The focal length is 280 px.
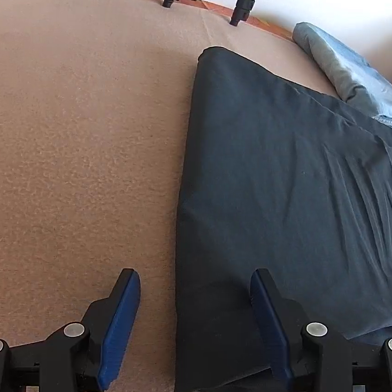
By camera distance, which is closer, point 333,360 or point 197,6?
point 333,360

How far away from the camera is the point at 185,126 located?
189mm

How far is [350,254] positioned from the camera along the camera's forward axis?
158mm

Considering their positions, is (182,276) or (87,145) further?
(87,145)

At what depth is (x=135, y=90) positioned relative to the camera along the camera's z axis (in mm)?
192

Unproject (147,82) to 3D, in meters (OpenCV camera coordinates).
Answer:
(-0.037, -0.087, 0.203)

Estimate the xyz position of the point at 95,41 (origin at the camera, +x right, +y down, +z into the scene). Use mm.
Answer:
(-89, -138, 214)

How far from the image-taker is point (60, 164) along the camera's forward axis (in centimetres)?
13.8

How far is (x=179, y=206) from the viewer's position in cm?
14.4

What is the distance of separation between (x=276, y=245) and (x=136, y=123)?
0.365 ft

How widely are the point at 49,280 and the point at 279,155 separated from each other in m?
0.16

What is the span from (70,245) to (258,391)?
10.7cm

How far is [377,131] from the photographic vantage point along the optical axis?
273 millimetres

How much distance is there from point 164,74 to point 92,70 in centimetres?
5.9

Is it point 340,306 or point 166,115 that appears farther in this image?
point 166,115

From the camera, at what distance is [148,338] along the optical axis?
0.357 feet

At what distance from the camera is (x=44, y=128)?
146 mm
